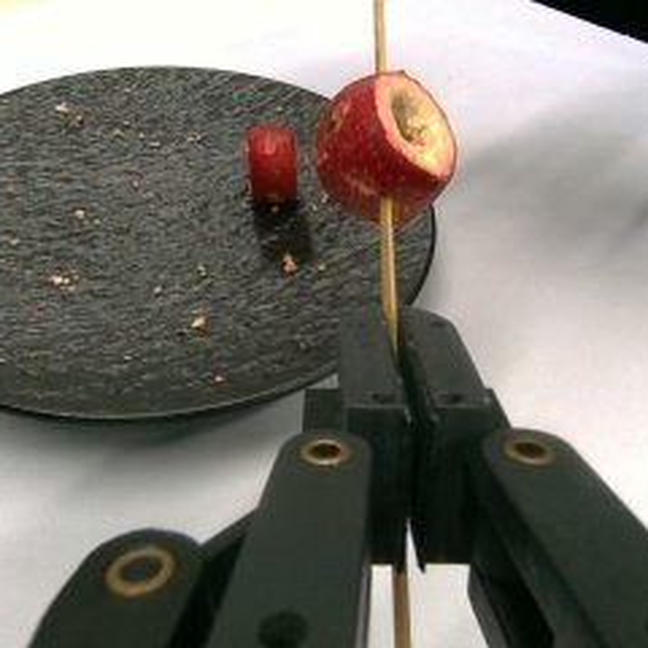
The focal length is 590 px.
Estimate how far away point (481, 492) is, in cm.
7.1
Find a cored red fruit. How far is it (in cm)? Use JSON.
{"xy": [387, 141], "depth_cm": 9.8}
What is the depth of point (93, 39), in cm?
35.4
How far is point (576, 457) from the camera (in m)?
0.069
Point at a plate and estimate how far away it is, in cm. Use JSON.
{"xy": [74, 276], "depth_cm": 20.6}
